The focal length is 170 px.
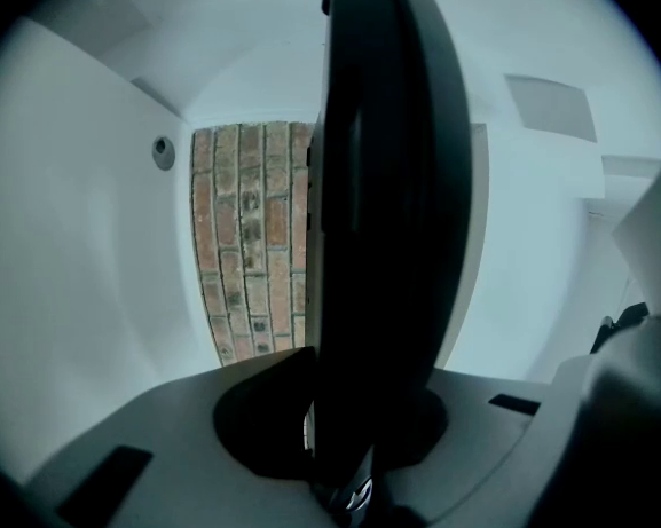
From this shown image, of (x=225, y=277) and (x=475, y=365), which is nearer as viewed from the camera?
(x=225, y=277)

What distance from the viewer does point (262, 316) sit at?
45.5 centimetres

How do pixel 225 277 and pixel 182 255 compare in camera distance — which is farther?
pixel 225 277

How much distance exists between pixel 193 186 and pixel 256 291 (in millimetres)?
311

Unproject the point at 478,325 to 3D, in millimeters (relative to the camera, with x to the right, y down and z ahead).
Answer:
(453, 186, 422)

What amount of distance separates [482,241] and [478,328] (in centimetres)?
28.1

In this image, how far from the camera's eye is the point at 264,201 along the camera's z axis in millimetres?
380

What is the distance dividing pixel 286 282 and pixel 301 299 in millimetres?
64

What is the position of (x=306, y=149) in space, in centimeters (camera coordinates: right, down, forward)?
(-5.5, -27.0, 36.6)

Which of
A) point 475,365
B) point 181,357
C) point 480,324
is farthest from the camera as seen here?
point 475,365

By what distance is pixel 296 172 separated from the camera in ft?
1.235

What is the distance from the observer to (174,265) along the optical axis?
1.046 feet

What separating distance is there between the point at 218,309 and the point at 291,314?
0.209 metres

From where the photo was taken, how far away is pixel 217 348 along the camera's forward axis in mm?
456

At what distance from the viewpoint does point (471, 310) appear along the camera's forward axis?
1.293 ft

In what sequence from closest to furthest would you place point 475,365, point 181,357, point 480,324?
point 181,357 < point 480,324 < point 475,365

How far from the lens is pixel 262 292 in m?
0.437

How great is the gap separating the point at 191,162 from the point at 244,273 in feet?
1.015

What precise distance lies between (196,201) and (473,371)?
3.556 feet

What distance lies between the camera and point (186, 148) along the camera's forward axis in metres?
0.287

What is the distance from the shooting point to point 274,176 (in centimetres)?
37.0

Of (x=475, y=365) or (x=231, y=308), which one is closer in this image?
(x=231, y=308)

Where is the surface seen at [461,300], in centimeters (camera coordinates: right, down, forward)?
(35.9, 9.8, 40.9)
